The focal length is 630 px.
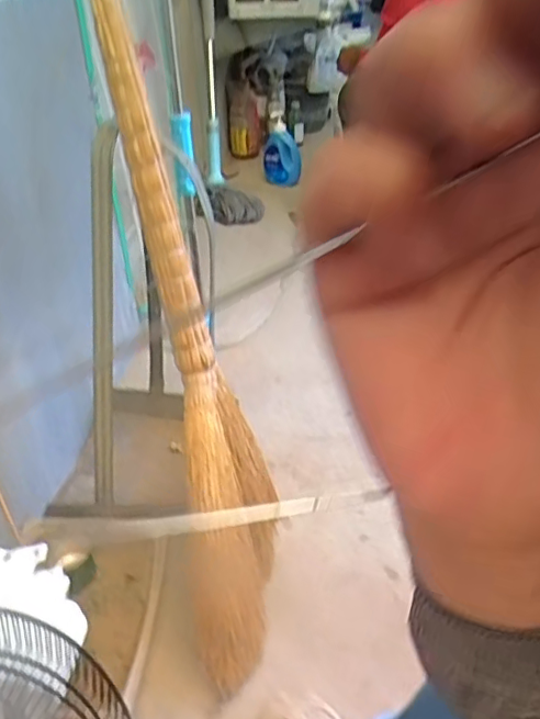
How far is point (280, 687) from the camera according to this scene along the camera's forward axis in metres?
0.751

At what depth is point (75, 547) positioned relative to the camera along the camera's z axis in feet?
3.075

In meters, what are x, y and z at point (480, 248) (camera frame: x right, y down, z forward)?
(0.047, -0.025, 0.142)

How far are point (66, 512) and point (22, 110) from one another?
604 mm

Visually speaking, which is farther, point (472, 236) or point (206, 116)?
point (206, 116)

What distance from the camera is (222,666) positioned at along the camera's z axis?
2.590ft

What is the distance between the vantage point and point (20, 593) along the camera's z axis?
1.850 feet

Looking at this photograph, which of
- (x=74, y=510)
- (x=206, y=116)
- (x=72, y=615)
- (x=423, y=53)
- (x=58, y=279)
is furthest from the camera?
(x=206, y=116)

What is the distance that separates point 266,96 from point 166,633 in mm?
2179

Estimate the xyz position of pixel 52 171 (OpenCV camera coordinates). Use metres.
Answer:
(-0.353, -0.304, 1.017)

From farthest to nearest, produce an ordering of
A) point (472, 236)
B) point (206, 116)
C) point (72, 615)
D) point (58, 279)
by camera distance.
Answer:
point (206, 116) → point (58, 279) → point (72, 615) → point (472, 236)

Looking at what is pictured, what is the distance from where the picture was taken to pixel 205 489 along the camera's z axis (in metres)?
0.772

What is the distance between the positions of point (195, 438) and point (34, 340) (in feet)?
1.264

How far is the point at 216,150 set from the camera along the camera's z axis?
185.9cm

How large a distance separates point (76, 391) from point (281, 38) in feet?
5.759

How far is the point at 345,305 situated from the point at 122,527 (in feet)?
2.886

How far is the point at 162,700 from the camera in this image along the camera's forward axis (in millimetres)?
777

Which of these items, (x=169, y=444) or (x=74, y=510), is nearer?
(x=74, y=510)

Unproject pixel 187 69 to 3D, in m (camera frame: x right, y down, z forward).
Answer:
(-0.256, -0.893, 1.937)

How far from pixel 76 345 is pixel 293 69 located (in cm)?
184.4

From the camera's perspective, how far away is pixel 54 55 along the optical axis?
38.74 inches

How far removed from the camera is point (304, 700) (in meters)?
0.731

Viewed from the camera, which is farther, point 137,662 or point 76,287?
point 76,287
